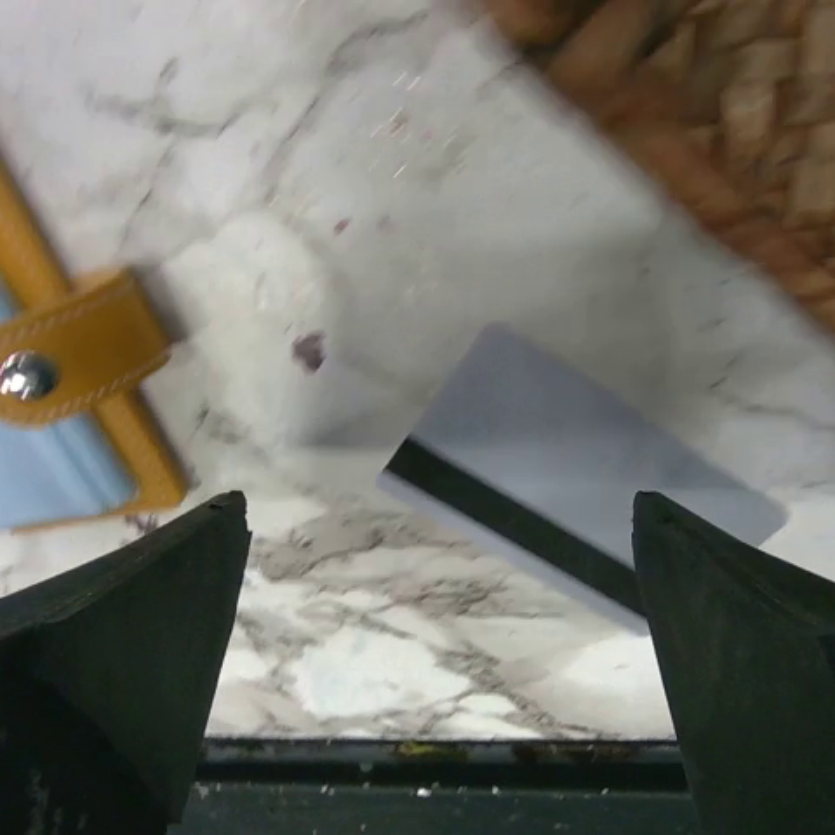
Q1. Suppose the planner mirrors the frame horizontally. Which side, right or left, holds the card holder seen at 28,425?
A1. right

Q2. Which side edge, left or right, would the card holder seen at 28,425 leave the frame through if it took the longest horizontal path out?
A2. right

